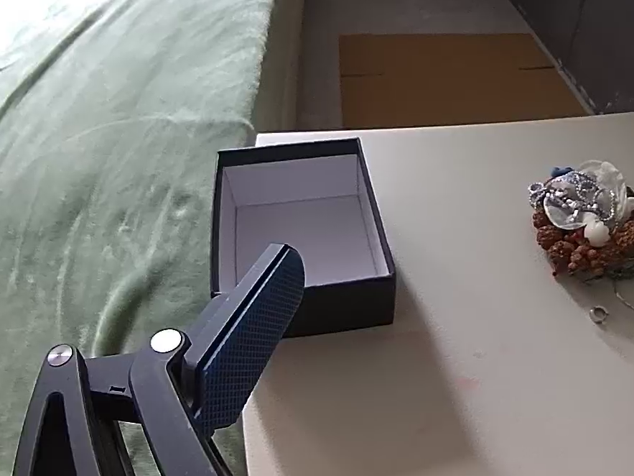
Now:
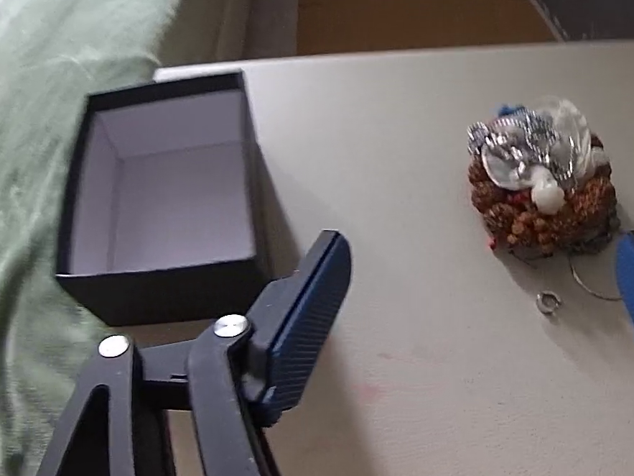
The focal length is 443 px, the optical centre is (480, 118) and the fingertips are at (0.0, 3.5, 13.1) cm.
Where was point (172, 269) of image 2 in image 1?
[326, 285]
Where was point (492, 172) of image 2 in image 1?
[553, 218]
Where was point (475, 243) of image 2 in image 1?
[540, 272]
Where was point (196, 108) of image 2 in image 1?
[318, 167]
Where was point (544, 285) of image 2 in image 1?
[596, 302]
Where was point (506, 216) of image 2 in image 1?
[565, 250]
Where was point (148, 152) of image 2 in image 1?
[264, 202]
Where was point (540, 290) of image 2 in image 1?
[592, 305]
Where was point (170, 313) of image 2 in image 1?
[321, 326]
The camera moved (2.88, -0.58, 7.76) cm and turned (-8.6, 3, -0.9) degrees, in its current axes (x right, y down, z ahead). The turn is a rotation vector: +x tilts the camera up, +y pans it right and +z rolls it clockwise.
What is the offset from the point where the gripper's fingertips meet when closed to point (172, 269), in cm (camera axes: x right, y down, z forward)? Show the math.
Match in image 1: (326, 285)
Lens distortion: too large to triangulate
Depth ≈ 13.4 cm
Right of the camera ≈ -12.0 cm
Down from the camera ≈ 5.8 cm
From the fingertips = (right, down, depth) - fingertips = (-12.0, 5.8, 13.4) - (0.0, 3.5, 13.1) = (-12.0, 2.3, 0.3) cm
If I closed now, would that point be between the fingertips? no
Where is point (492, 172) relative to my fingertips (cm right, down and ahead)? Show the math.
Match in image 1: (553, 218)
Lens distortion: small
With the camera's turn undone = (553, 218) rotated by (8.6, -3, 0.9) degrees = (527, 150)
Disparity in x = 527 - 492 = 35 px
Pixels from centre = 527 - 480 = 47 px
Depth = (focal length * move right - pixels from centre * move ahead) / disparity = (443 * 2.88 - 47 * 7.76) / 35 = (1275.84 - 364.72) / 35 = 911.12 / 35 = 26.0 cm
Right of the camera = (x - centre x) * depth / focal length = (492 - 480) * 26.0 / 443 = 0.7 cm
Down from the camera = (y - centre y) * depth / focal length = (172 - 118) * 26.0 / 443 = 3.2 cm
From the fingertips = (right, down, depth) - fingertips = (0.7, 3.2, 26.0) - (0.0, 3.5, 13.1) = (0.7, -0.3, 12.9) cm
If I closed now, would that point be between the fingertips? no
